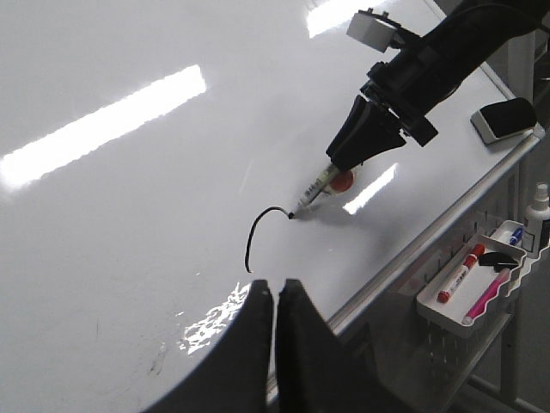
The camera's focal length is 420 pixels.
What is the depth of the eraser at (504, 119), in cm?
65.8
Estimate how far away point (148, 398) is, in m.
0.36
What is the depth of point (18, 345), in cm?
33.7
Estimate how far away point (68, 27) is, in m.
0.45
